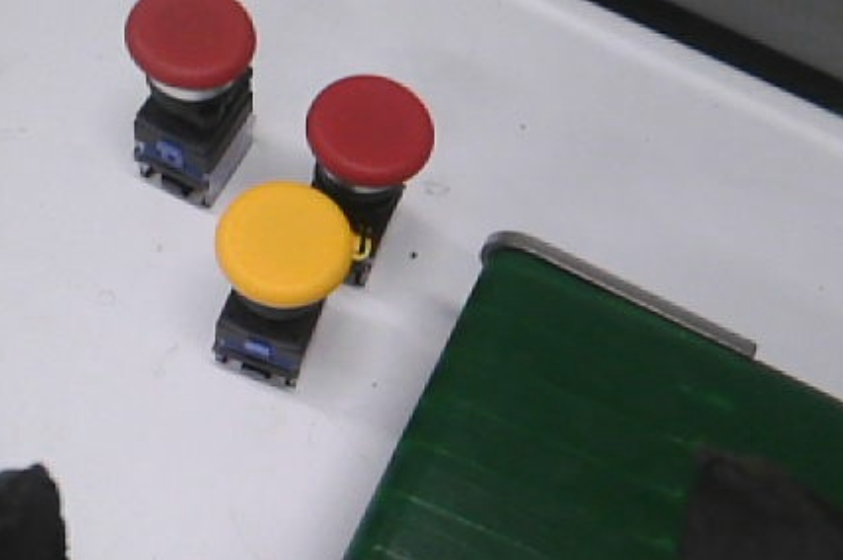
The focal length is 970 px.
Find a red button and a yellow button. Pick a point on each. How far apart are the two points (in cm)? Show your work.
Red button: pixel (188, 32), depth ≈ 28.9 cm
Yellow button: pixel (285, 239), depth ≈ 26.5 cm
Offset across the image ≈ 7.0 cm
Depth offset = 28.9 - 26.5 = 2.4 cm
Distance = √(offset across the image² + depth offset²) = √(7.0² + 2.4²) = 7.4 cm
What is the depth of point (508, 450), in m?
0.260
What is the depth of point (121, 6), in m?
0.378
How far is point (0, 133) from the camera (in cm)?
34.9
